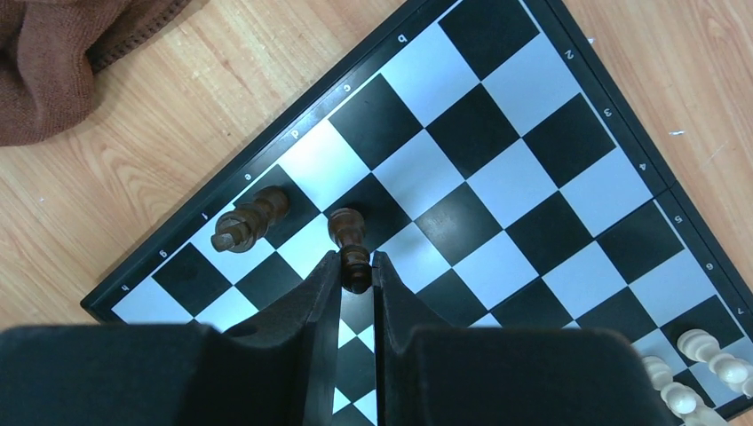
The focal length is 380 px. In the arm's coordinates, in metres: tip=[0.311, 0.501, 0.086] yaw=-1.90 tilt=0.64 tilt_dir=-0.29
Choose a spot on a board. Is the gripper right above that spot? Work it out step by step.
Board: at (466, 133)
Spot straight below the gripper: (357, 260)
Offset right in the image ≈ 0.047 m
Offset up in the image ≈ 0.048 m
Image right, in the arm's axes = (cos(yaw), sin(yaw)) = (cos(-1.90), sin(-1.90)) = (-0.323, -0.946)
Image up, in the arm's axes = (-sin(yaw), cos(yaw)) = (0.946, -0.323)
Move = offset right × image right + offset up × image up = 0.047 × (-0.323, -0.946) + 0.048 × (0.946, -0.323) = (0.030, -0.060) m
New position = tip + move = (0.311, 0.501) + (0.030, -0.060) = (0.341, 0.441) m
Distance to move = √(0.030² + (-0.060)²) = 0.067 m
Lined up (within 0.02 m)? 0.067 ≥ 0.02, so no
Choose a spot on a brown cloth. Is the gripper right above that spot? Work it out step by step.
Brown cloth: at (67, 37)
Spot straight below the gripper: (357, 260)
Offset right in the image ≈ -0.122 m
Offset up in the image ≈ 0.087 m
Image right, in the arm's axes = (cos(yaw), sin(yaw)) = (cos(-1.90), sin(-1.90)) = (-0.323, -0.946)
Image up, in the arm's axes = (-sin(yaw), cos(yaw)) = (0.946, -0.323)
Move = offset right × image right + offset up × image up = -0.122 × (-0.323, -0.946) + 0.087 × (0.946, -0.323) = (0.122, 0.087) m
New position = tip + move = (0.311, 0.501) + (0.122, 0.087) = (0.433, 0.588) m
Distance to move = √(0.122² + 0.087²) = 0.150 m
Lined up (within 0.02 m)? 0.150 ≥ 0.02, so no
